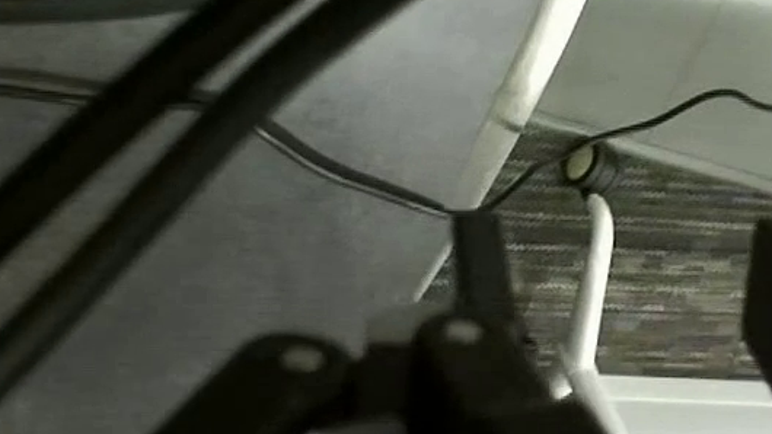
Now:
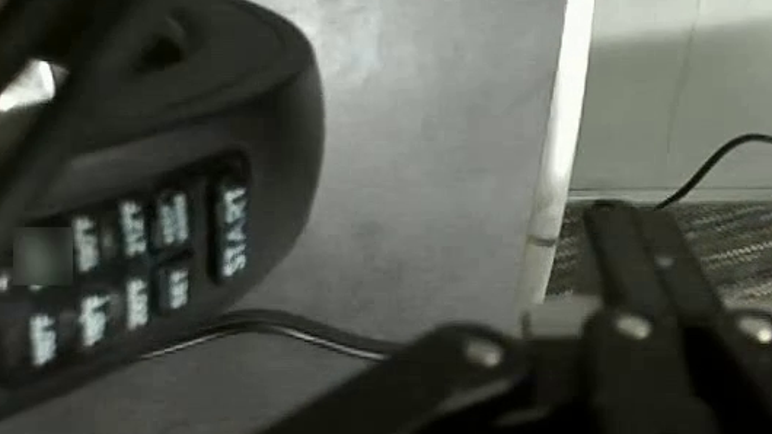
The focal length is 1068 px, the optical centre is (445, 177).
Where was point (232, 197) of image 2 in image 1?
out of view
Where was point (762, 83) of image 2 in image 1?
out of view
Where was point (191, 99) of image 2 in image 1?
out of view
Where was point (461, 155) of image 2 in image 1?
[453, 9]
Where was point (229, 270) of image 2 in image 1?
out of view
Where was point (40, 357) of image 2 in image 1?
out of view
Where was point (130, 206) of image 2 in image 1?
out of view
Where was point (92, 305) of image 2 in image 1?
out of view
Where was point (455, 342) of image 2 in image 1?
on the gripper
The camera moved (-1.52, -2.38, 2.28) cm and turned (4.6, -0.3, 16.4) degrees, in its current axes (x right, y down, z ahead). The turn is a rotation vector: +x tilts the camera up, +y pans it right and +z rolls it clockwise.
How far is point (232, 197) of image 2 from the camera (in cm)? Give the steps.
In image 1: out of view, so can't triangulate
Estimated depth: about 17.3 cm
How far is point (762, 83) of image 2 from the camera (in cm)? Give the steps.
In image 1: out of view, so can't triangulate
Estimated depth: about 156.8 cm
